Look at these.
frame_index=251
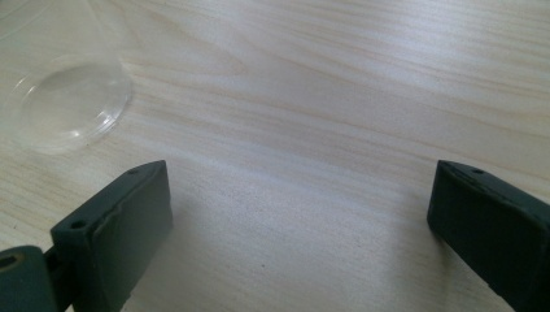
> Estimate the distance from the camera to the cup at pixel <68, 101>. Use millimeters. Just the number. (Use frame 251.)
124
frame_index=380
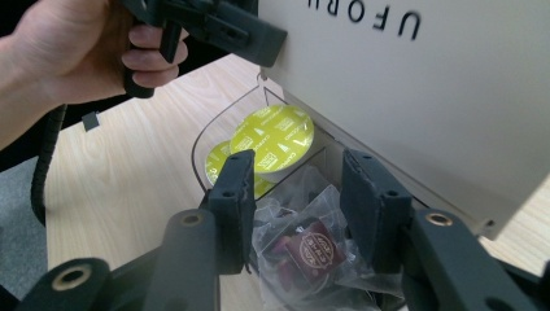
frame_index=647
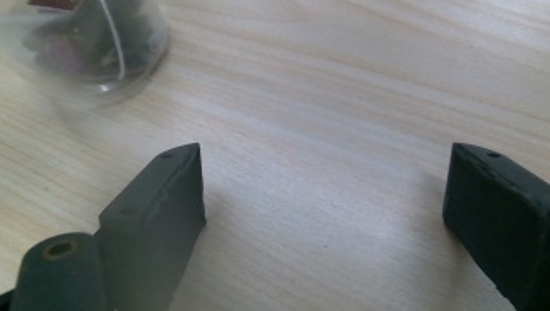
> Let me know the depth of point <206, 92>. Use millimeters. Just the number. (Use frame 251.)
127
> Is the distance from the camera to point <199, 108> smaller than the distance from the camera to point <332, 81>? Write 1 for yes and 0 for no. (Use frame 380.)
0
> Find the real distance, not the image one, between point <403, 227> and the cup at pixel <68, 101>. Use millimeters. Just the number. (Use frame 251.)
148
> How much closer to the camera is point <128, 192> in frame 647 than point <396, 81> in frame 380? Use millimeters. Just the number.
41
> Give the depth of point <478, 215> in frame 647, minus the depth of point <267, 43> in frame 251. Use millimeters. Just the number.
-64
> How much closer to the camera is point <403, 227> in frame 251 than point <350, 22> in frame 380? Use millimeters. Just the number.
21
